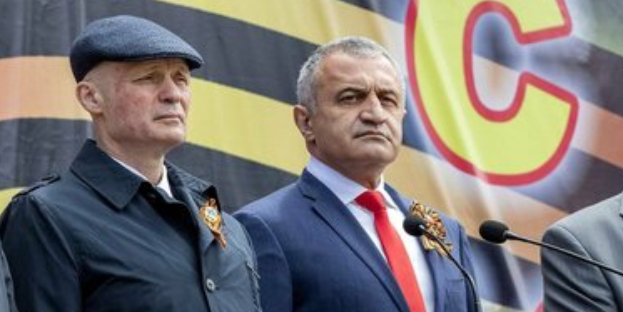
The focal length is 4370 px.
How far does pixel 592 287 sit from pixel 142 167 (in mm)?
792

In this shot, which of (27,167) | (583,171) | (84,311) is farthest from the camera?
(583,171)

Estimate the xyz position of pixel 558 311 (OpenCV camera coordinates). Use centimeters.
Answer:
(42, 27, 751)

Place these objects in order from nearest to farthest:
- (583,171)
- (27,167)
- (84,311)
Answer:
(84,311)
(27,167)
(583,171)

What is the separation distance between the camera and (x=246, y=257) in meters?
7.33

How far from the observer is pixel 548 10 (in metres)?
11.2

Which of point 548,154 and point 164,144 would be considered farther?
point 548,154

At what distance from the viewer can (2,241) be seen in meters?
7.08

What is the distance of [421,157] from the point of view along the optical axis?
10631 mm

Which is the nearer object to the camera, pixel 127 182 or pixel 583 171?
pixel 127 182

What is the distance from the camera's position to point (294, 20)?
1026 centimetres

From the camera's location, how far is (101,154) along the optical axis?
23.9 feet

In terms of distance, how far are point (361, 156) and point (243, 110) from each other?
7.59 ft

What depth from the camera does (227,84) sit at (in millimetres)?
10028

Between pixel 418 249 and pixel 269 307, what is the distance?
1.10 ft

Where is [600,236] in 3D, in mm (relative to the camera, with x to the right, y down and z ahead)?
(508, 141, 7678)

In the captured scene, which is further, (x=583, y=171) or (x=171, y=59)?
(x=583, y=171)

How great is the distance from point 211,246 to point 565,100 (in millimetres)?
4081

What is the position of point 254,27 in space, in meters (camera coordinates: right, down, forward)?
(-0.13, -0.30, 10.13)

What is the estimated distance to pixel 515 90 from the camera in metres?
11.0

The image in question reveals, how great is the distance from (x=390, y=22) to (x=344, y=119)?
2.82 meters

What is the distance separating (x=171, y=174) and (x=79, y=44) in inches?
12.3

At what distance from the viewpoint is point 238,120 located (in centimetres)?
1001
